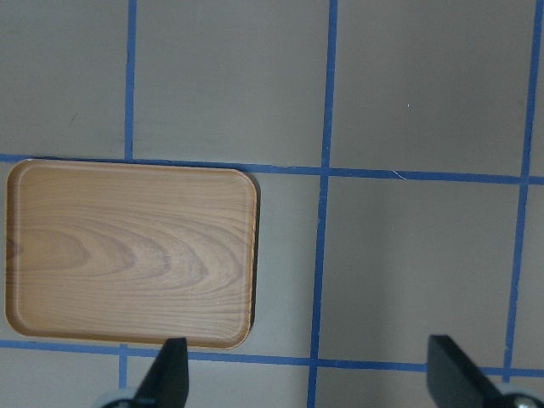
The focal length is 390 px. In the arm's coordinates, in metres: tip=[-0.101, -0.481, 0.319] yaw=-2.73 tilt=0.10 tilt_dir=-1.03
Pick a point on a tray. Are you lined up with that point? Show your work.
Tray: at (128, 252)
Going straight down, the gripper lands at: (290, 248)
Offset right in the image: about -0.204 m
Offset up in the image: about 0.000 m
Image right, in the arm's axes = (cos(yaw), sin(yaw)) = (cos(-2.73), sin(-2.73)) = (-0.916, -0.400)
Image up, in the arm's axes = (-sin(yaw), cos(yaw)) = (0.400, -0.916)
Move = offset right * image right + offset up * image up = -0.204 * (-0.916, -0.400) + 0.000 * (0.400, -0.916) = (0.187, 0.082) m
Goal = tip + move = (-0.101, -0.481) + (0.187, 0.082) = (0.086, -0.399) m
Length of the move = sqrt(0.187^2 + 0.082^2) = 0.204 m
Lined up (within 0.02 m)? 0.204 >= 0.02, so no
